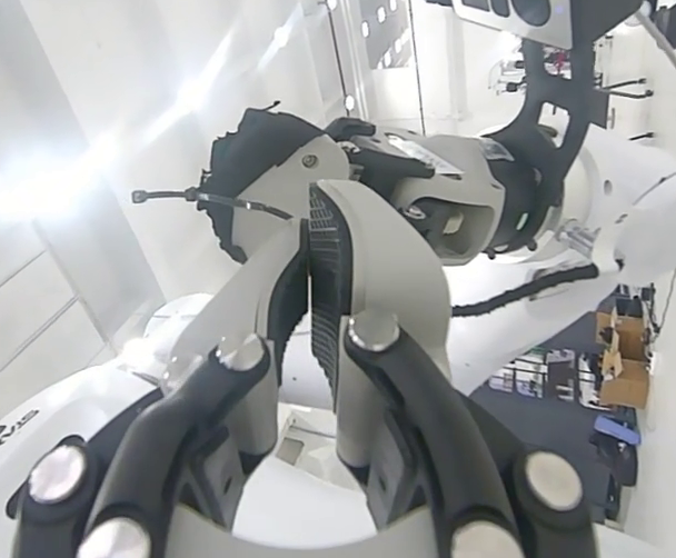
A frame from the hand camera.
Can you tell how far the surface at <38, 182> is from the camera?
457 centimeters
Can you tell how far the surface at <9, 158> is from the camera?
431 centimeters
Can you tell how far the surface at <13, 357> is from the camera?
484 centimeters
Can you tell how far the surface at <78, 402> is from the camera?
45 centimeters
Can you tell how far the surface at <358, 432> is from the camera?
9 centimeters
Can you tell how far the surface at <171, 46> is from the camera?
502 centimeters
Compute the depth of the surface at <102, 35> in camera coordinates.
446 centimeters
